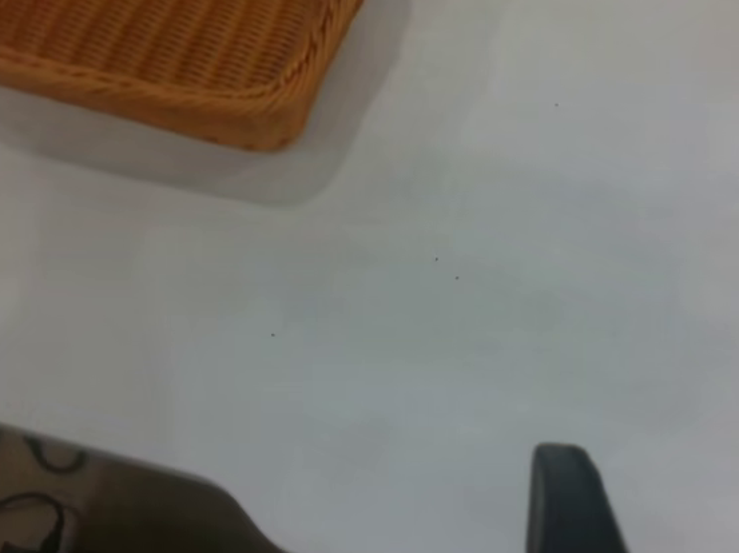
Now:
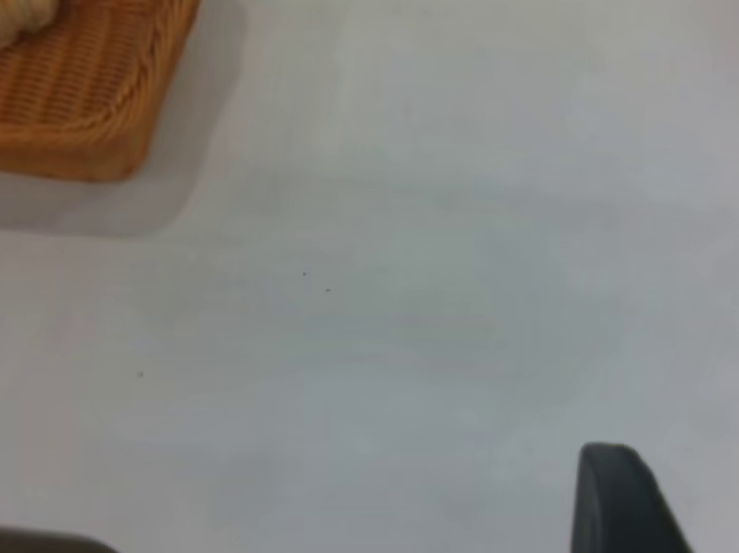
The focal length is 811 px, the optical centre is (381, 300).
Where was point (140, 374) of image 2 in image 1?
[272, 336]
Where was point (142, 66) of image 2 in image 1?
[312, 42]
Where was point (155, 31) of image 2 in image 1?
[328, 10]
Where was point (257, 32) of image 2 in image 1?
[419, 20]
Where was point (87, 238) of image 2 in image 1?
[238, 202]
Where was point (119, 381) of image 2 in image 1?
[252, 339]
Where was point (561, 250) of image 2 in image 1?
[704, 268]
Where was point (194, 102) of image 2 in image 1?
[351, 83]
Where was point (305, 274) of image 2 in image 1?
[438, 260]
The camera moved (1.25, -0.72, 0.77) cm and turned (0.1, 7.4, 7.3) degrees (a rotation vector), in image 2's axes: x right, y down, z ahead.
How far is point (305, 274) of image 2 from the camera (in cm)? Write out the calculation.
In image 1: (438, 260)
Lens distortion: small
With the camera's turn undone = (438, 260) rotated by (-0.1, -7.4, -7.3) degrees = (328, 261)
Shift in x = 328 - 305 = 23 px
Pixels from centre = 328 - 381 = -53 px
Depth = (focal length * move right - pixels from centre * move ahead) / shift = (811 * 1.25 - (-53) * 0.77) / 23 = (1013.75 - (-40.81)) / 23 = 1054.56 / 23 = 45.9 cm
